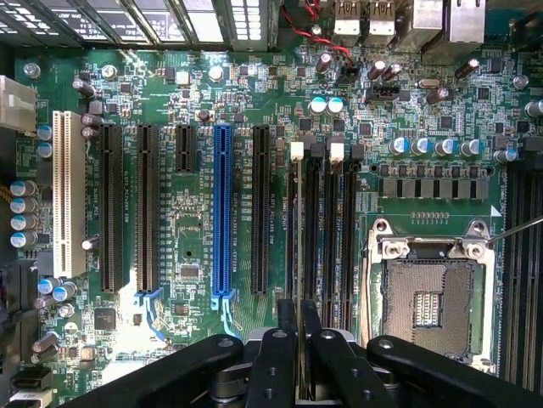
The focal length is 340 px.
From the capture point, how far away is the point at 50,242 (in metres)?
0.18

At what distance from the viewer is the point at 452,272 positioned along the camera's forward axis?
0.19 metres

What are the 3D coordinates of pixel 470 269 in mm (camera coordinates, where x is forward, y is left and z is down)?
(189, -114, 35)

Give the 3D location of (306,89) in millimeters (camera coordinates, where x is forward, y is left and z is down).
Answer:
(185, -20, -66)

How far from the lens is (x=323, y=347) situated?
10.1 cm

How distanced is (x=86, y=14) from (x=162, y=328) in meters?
0.16

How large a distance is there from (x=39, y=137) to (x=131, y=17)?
0.266 feet

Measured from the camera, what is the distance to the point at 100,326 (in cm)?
18.7

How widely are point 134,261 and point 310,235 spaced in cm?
9.9

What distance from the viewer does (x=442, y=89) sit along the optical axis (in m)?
0.17

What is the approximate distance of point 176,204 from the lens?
0.19 m

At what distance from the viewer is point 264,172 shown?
0.18m

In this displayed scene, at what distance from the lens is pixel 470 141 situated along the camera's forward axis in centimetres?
18.1

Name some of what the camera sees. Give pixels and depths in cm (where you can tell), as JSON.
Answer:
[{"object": "ram", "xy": [298, 238]}, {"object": "white latch", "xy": [296, 151], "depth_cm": 16.8}, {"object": "CPU socket", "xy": [428, 297], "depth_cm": 18.8}]

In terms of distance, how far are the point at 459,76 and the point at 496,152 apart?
0.156 feet
